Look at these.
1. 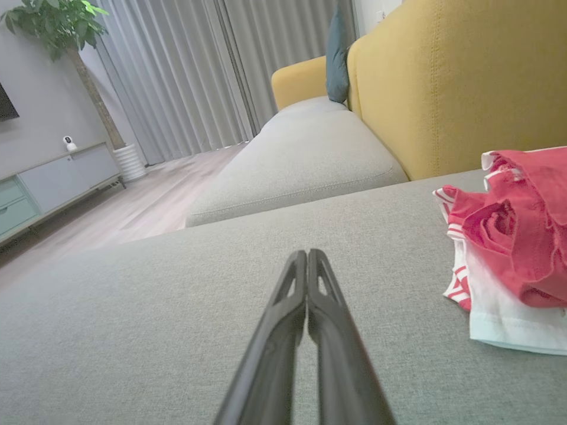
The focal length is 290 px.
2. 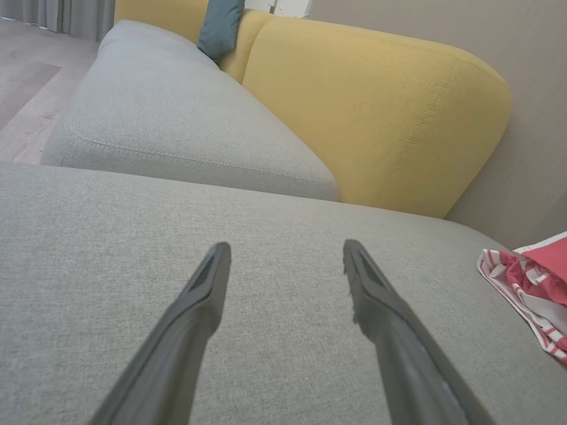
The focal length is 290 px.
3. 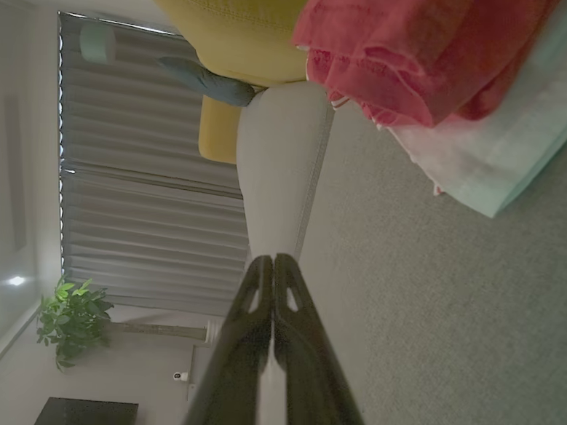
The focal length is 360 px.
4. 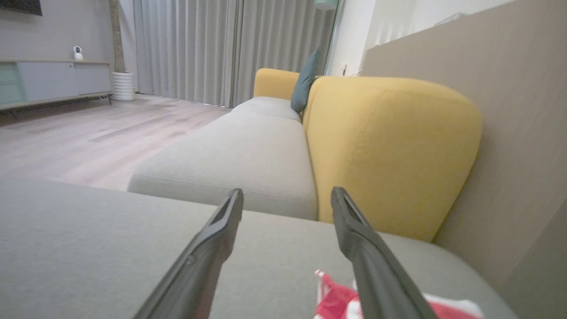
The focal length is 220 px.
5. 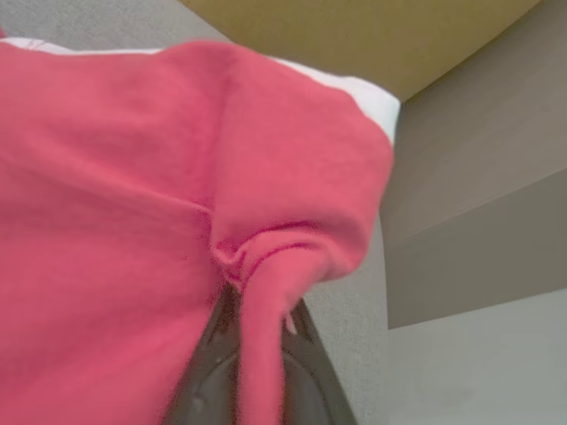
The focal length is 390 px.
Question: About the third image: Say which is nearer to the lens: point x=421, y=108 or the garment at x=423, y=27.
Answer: garment at x=423, y=27

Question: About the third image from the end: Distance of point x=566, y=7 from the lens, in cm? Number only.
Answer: 13.4

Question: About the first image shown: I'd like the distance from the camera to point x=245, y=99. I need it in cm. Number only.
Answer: 374.0

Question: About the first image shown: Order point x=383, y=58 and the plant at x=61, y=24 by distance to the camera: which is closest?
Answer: point x=383, y=58

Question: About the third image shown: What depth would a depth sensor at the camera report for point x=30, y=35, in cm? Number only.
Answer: 327.9

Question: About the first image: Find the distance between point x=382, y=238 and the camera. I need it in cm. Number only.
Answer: 30.3

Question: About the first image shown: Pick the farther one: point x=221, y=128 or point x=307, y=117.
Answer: point x=221, y=128

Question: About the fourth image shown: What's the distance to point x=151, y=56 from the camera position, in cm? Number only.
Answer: 341.3

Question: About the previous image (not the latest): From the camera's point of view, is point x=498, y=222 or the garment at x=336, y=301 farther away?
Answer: point x=498, y=222

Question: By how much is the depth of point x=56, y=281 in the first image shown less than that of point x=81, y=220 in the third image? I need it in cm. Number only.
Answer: 338.1

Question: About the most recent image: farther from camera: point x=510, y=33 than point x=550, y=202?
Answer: yes

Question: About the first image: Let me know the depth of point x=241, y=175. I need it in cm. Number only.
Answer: 80.3

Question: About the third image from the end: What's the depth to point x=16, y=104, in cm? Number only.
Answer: 326.3

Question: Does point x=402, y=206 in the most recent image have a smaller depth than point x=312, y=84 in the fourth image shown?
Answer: yes

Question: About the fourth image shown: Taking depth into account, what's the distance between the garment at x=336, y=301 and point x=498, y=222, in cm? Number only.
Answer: 43.0

